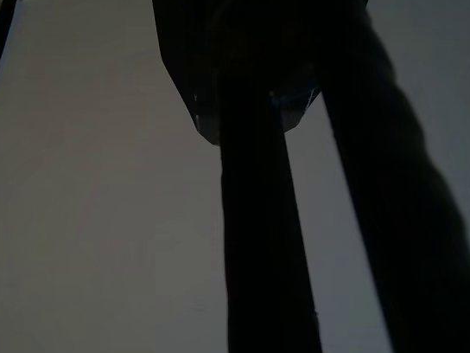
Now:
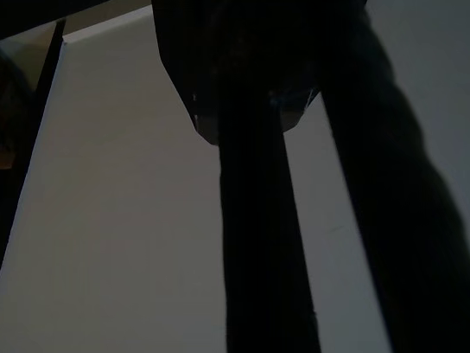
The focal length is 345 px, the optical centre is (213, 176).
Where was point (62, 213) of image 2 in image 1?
[18, 192]
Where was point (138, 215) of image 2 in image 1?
[101, 197]
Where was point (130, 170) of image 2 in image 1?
[94, 150]
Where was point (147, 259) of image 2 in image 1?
[109, 245]
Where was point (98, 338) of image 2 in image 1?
[56, 325]
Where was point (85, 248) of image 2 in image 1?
[44, 231]
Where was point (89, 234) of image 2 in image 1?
[48, 216]
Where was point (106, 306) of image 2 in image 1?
[66, 292]
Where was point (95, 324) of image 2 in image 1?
[53, 311]
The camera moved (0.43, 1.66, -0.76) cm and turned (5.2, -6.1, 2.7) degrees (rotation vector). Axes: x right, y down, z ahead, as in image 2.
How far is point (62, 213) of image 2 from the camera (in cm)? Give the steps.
Same point in image 1: (18, 192)
Lens distortion: small
Corrected for the turn = (18, 192) rotated by (-5.2, 6.1, -2.7) degrees = (64, 230)
Parallax in y = 230 - 213 = 17 px
Pixels from centre = 230 - 176 = 54 px
Depth = (focal length * move down - pixels from centre * move ahead) / parallax = (345 * 1.66 - 54 * (-0.76)) / 17 = (572.7 - (-41.04)) / 17 = 613.74 / 17 = 36.1 cm
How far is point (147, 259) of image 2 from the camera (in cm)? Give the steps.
Same point in image 1: (109, 245)
Lens distortion: small
Corrected for the turn = (109, 245) rotated by (-5.2, 6.1, -2.7) degrees = (150, 280)
Parallax in y = 280 - 259 = 21 px
Pixels from centre = 280 - 176 = 104 px
Depth = (focal length * move down - pixels from centre * move ahead) / parallax = (345 * 1.66 - 104 * (-0.76)) / 21 = (572.7 - (-79.04)) / 21 = 651.74 / 21 = 31.0 cm
